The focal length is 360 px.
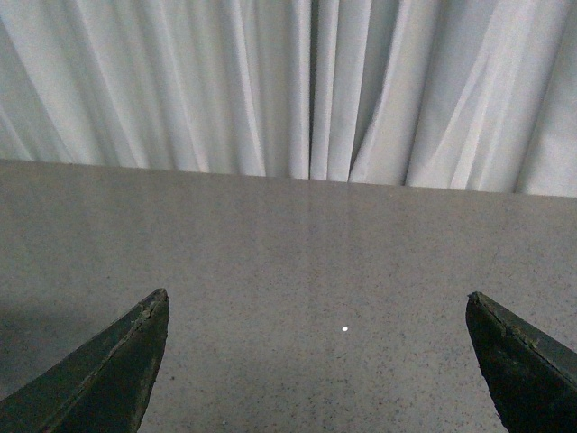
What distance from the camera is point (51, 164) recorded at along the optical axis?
2.569 ft

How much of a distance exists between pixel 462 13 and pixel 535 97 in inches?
7.22

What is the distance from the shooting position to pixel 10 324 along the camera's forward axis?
1.307 feet

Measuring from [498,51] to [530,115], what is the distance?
137mm

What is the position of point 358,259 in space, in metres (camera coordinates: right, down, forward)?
(0.093, 0.052, 0.483)

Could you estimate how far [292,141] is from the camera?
0.655m

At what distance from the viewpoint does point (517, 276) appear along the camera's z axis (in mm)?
445

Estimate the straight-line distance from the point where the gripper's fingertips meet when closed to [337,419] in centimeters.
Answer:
25.0

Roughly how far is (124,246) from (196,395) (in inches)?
10.94

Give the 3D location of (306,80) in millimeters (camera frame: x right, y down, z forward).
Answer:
(28, -227, 579)

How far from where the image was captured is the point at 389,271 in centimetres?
45.8

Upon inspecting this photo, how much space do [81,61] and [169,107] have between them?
19.5cm

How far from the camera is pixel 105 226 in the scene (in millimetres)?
566

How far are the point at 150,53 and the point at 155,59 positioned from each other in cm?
1.8

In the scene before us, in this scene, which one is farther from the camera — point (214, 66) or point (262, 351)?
point (214, 66)

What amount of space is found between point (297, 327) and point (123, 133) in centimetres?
55.8

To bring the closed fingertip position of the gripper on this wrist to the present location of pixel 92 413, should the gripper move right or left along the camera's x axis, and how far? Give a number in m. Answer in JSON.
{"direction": "left", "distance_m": 0.045}

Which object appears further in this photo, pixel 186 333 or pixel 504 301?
pixel 504 301

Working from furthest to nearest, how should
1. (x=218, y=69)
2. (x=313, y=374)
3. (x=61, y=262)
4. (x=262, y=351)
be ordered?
(x=218, y=69), (x=61, y=262), (x=262, y=351), (x=313, y=374)

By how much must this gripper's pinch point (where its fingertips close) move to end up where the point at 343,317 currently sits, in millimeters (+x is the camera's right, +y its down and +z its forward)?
(53, 84, 297)

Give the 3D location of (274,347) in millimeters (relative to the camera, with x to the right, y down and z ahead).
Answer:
(-15, 129, 364)

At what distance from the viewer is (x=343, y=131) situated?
0.610 m

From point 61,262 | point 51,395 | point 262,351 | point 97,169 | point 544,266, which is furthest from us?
point 97,169

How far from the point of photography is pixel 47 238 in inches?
21.23

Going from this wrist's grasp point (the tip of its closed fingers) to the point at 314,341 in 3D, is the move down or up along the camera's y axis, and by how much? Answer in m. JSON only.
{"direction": "down", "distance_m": 0.102}

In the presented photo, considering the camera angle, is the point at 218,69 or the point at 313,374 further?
the point at 218,69

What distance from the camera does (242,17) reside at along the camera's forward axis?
553 millimetres
